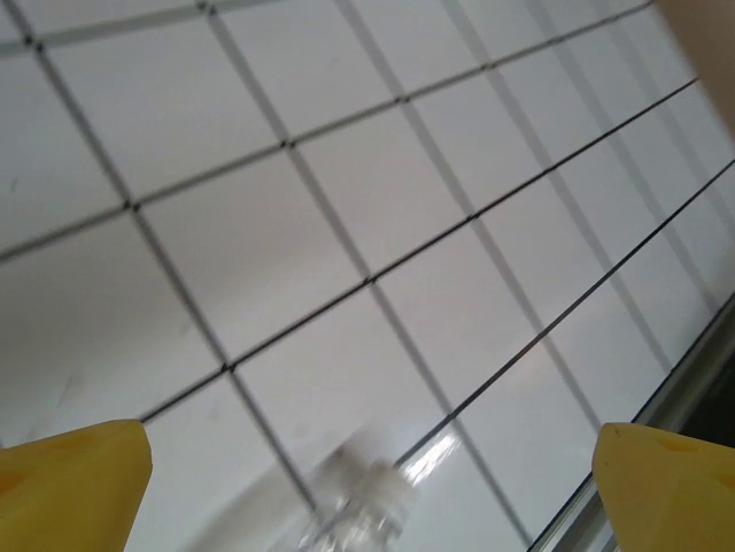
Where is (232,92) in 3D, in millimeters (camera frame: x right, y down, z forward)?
(-82, -114, 278)

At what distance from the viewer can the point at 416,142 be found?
1.070 ft

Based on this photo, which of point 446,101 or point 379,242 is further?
point 446,101

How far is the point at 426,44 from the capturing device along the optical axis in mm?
353

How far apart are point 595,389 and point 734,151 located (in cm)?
37.1

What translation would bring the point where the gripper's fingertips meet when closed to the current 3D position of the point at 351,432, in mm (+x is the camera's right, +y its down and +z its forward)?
(-9, 54, 165)

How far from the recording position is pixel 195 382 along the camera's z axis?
23.2 centimetres

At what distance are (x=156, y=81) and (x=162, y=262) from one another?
109 mm

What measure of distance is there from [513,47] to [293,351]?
0.327 meters

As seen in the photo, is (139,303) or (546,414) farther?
(546,414)

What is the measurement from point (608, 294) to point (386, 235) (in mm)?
203

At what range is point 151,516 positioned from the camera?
211 millimetres

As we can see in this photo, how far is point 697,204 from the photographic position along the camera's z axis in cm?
45.4

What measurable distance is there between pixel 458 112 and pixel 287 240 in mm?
178

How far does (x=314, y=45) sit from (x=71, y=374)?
250 mm

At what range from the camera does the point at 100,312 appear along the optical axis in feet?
0.729

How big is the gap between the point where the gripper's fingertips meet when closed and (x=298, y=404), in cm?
16.5

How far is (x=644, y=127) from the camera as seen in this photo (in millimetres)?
447

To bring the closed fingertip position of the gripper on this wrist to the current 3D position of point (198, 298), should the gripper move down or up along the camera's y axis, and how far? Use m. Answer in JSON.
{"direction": "up", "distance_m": 0.024}

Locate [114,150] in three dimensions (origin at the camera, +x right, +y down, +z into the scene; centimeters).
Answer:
(-13.5, -6.9, 24.2)

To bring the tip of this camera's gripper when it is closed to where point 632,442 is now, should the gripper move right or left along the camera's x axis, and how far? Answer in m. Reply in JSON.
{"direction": "right", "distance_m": 0.047}

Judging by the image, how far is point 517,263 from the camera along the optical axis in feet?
1.109

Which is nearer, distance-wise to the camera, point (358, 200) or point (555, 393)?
point (358, 200)

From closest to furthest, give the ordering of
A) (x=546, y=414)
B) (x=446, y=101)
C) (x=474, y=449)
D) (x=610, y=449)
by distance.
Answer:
1. (x=610, y=449)
2. (x=474, y=449)
3. (x=546, y=414)
4. (x=446, y=101)

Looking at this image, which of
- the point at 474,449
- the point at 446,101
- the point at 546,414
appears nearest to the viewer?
the point at 474,449

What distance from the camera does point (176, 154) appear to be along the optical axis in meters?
0.255

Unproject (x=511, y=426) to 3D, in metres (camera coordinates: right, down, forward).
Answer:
(0.098, 0.099, 0.303)
